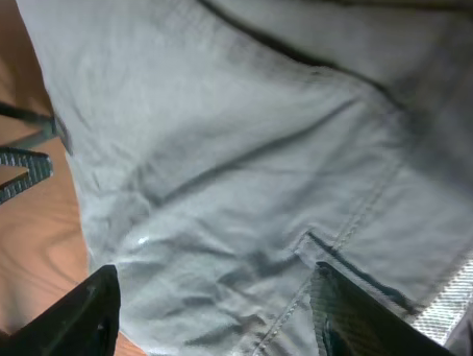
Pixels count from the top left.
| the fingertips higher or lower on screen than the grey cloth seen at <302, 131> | Lower. |
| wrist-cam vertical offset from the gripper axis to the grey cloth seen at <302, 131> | 2.0 cm up. |
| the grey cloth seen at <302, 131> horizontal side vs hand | Right. |
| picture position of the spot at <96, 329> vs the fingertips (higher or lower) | Lower. |
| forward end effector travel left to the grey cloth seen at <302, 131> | 8.1 cm. |
